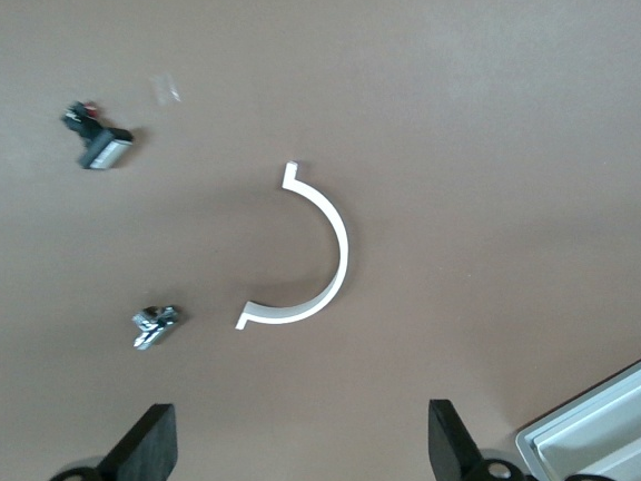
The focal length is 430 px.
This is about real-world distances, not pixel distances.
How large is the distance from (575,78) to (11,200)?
60.4cm

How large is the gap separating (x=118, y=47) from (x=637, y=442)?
64.4cm

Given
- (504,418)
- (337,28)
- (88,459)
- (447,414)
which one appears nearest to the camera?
(447,414)

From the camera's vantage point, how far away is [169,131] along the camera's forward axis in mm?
451

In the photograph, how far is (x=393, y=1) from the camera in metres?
0.404

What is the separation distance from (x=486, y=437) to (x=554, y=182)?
1.045 feet

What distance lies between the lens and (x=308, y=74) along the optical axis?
0.426 meters

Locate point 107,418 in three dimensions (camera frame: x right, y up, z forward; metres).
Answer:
(-0.274, -0.229, 0.554)

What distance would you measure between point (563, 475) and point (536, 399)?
3.26 inches

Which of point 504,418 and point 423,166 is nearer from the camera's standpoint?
point 423,166

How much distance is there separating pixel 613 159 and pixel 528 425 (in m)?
0.325

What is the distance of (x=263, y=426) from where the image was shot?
54.2 cm

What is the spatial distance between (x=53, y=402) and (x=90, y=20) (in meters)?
0.456

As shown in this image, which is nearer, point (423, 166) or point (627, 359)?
point (423, 166)

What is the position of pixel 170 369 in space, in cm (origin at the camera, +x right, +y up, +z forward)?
(-18.3, -15.7, 52.8)

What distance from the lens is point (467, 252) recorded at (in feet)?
1.517

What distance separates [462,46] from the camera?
0.409 meters

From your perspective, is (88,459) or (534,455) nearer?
(534,455)

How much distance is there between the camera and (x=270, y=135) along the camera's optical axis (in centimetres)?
44.5

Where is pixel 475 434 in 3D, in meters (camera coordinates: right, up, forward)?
(0.193, -0.241, 0.523)

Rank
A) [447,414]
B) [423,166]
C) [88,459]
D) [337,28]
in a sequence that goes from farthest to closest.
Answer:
[88,459], [423,166], [337,28], [447,414]

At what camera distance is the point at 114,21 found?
1.398 feet

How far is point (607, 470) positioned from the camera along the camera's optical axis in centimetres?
41.3
